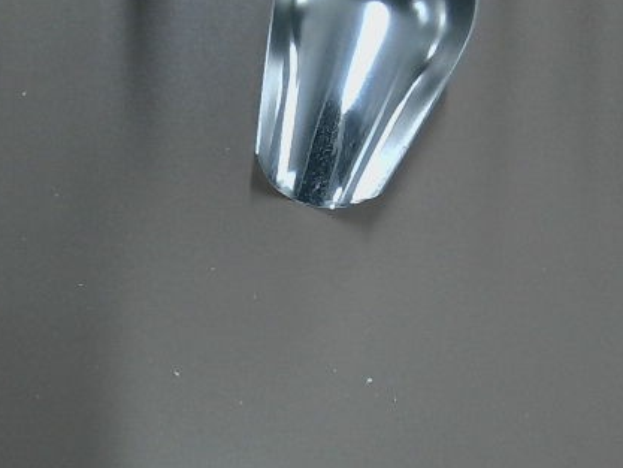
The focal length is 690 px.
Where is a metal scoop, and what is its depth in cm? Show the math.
Location: (366, 65)
Endpoints: (264, 58), (446, 84)
Size in pixels = sqrt((446 - 264)^2 + (84 - 58)^2) = 184 px
Physical size: about 9.2 cm
Depth = focal length * physical size / size in pixels = 690 * 9.2 / 184 = 34.5 cm
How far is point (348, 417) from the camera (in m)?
0.370
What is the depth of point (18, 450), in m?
0.358
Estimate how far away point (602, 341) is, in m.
0.379
